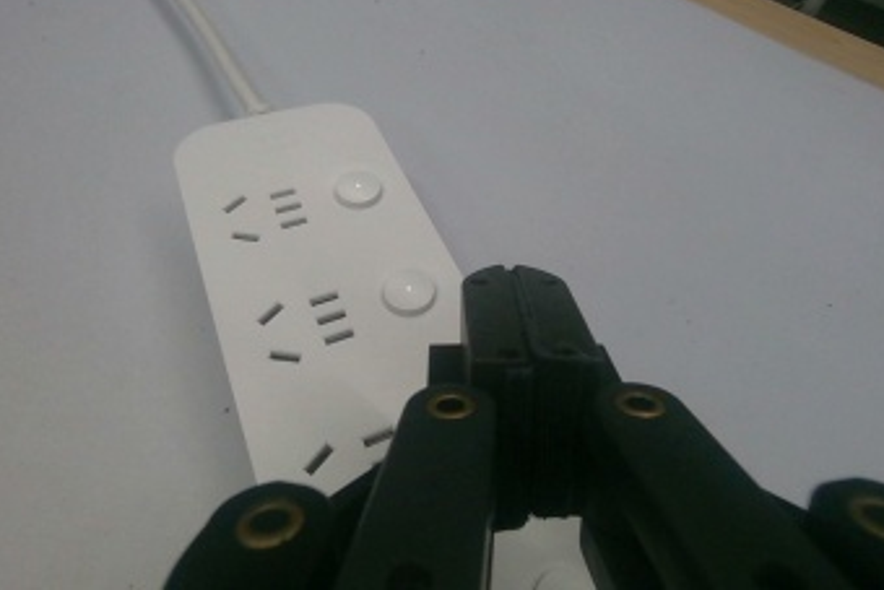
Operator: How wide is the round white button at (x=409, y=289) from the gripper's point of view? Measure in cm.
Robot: 1.4 centimeters
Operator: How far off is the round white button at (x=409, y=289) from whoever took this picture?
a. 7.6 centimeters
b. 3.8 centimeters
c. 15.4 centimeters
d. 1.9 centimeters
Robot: c
